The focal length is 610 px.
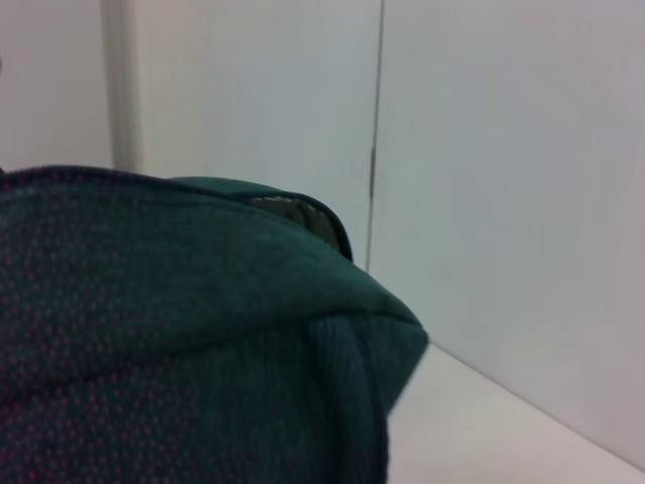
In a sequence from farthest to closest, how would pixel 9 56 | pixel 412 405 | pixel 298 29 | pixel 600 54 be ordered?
1. pixel 9 56
2. pixel 298 29
3. pixel 412 405
4. pixel 600 54

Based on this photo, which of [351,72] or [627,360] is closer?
[627,360]

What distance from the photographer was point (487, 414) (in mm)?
415

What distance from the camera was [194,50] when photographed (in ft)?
2.542

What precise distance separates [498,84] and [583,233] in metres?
0.106

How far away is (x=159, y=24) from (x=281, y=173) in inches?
15.51

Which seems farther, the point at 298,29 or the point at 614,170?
the point at 298,29

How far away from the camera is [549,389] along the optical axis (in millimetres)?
400

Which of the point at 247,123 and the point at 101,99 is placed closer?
the point at 247,123

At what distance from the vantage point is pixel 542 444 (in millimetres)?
388

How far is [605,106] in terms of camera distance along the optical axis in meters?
0.330

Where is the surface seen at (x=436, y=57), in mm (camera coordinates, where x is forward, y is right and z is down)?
(419, 73, -127)

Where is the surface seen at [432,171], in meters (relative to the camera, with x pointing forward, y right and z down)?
(0.442, 0.075, -0.052)

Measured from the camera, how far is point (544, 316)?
38.9 centimetres

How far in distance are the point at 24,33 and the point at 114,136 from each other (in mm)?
244

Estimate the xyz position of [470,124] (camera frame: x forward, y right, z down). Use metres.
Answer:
(0.406, 0.093, -0.079)

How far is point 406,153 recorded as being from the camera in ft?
1.513

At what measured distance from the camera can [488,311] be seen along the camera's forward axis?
427 millimetres

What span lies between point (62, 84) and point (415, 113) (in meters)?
0.966

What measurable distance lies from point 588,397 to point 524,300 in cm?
6.9

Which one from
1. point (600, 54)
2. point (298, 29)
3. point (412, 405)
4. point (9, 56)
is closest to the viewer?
point (600, 54)

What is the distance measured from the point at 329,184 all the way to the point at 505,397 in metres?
0.241

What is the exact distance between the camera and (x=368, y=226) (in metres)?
0.520
